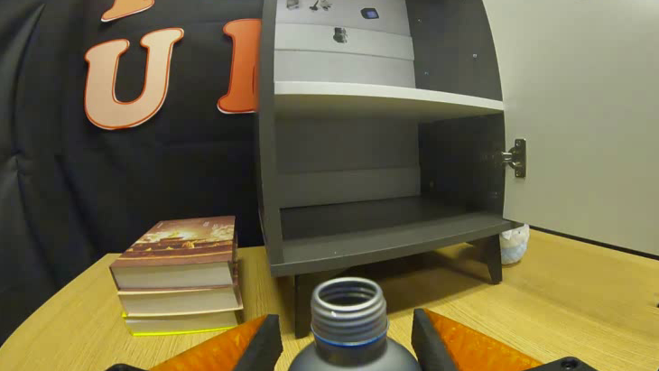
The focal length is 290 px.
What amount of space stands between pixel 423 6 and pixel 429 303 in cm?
70.2

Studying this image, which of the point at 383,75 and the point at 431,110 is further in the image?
the point at 383,75

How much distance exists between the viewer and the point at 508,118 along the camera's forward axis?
362 mm

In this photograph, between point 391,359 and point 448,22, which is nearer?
point 391,359

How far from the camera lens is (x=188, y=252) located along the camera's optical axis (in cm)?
35.4

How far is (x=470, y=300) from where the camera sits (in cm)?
37.2

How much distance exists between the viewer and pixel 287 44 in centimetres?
52.7

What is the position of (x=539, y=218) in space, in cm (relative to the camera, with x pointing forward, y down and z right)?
(31.6, 5.1, 28.5)

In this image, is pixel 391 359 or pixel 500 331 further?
pixel 500 331

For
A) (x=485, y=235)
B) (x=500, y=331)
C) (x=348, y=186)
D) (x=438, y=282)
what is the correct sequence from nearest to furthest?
(x=500, y=331)
(x=485, y=235)
(x=438, y=282)
(x=348, y=186)

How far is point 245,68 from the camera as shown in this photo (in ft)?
2.182

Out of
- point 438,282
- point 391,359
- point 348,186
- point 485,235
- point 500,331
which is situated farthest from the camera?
point 348,186

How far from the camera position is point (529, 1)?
25.9cm

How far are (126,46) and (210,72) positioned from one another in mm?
292

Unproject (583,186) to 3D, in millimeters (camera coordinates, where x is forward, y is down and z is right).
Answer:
(248, 0, 305)

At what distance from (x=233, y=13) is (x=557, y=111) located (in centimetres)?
80.0

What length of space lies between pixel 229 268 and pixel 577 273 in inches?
23.63

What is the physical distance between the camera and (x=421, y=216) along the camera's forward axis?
44.7cm

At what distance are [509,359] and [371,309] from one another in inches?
2.48

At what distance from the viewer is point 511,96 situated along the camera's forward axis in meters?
0.349

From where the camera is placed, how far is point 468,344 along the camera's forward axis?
9.5 centimetres

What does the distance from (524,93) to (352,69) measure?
14.30 inches

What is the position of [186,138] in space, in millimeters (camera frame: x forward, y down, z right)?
(652, -133, -358)
